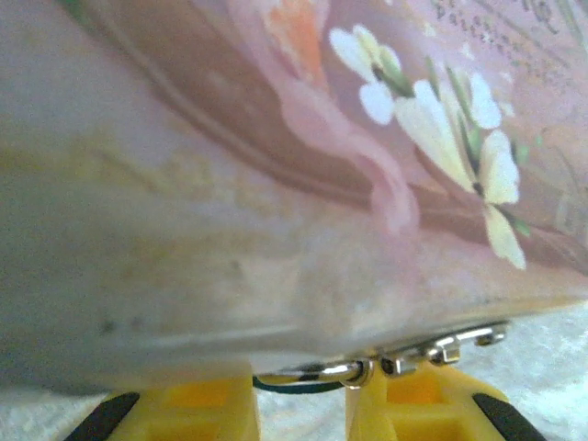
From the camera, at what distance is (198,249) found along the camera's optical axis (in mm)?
42

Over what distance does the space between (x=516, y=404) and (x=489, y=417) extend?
0.941 ft

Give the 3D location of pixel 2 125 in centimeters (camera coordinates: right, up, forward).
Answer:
(-3.0, 1.0, 3.6)

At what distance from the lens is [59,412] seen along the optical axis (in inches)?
4.52

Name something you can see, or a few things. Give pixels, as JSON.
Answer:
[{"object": "pink flowered box", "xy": [276, 137]}, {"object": "silvery shackle", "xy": [318, 371]}, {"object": "padlock", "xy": [296, 388]}]

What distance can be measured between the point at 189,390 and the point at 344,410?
28mm

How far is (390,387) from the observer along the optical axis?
68mm

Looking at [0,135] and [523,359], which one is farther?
[523,359]

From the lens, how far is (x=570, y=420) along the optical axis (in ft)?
1.076

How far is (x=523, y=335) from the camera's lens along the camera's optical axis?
0.949 feet

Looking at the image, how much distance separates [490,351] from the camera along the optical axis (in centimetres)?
26.0

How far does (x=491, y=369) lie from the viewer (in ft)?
0.853

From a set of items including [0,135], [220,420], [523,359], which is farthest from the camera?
[523,359]

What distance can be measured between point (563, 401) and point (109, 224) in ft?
1.375

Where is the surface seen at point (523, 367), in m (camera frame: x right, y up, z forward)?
(0.181, -0.118, 0.287)

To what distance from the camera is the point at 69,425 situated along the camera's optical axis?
11.6 cm

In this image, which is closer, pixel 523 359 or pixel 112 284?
pixel 112 284
